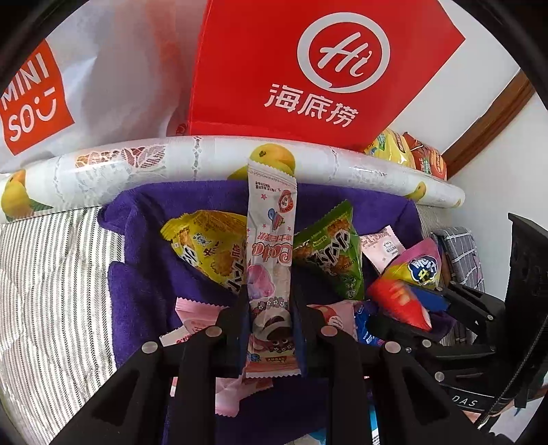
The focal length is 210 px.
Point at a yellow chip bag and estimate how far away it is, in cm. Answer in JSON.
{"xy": [206, 238], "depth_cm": 12.4}
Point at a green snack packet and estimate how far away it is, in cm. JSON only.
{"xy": [328, 244], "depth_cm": 16.3}
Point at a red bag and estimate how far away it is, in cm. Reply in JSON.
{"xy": [303, 70], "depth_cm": 13.0}
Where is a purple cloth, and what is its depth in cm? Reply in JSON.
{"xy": [145, 284], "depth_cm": 11.9}
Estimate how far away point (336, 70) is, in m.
0.128
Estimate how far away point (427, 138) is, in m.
0.385
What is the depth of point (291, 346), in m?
0.102
